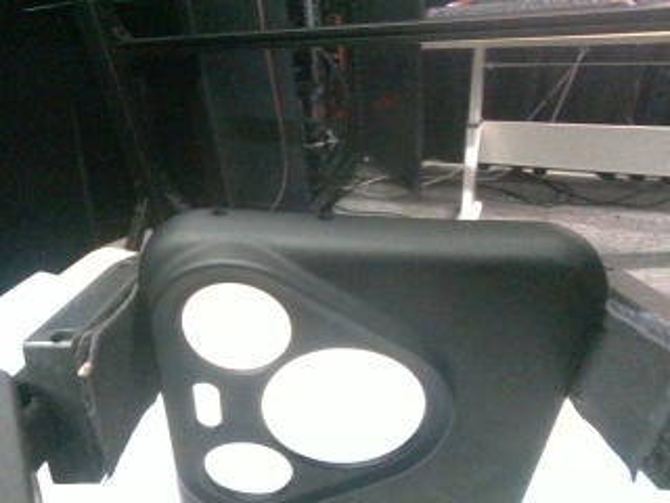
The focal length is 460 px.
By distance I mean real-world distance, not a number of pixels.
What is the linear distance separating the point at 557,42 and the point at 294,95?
2.632 ft

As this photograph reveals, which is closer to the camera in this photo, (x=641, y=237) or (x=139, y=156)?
(x=139, y=156)

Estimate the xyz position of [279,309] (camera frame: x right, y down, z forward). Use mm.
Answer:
(-9, 10, 76)

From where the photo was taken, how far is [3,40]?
1.03 m

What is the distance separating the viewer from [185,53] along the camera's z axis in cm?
116.6

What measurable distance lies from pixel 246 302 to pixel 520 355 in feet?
0.16

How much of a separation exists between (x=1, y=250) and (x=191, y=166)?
0.59 meters

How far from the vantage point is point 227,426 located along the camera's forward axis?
0.09m

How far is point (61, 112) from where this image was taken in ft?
4.00

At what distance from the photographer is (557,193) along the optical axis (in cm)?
186.8

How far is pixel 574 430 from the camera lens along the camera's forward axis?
334 mm

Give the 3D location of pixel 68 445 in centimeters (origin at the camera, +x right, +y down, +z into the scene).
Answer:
(-4.2, 3.0, 6.9)

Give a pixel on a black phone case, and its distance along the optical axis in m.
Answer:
(369, 367), 0.081 m

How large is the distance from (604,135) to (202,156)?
4.066 ft

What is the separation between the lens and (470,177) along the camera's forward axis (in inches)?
64.13

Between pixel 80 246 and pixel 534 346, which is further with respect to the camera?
pixel 80 246

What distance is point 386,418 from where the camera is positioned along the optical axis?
0.09 meters

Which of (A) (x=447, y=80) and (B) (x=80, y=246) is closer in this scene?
(B) (x=80, y=246)
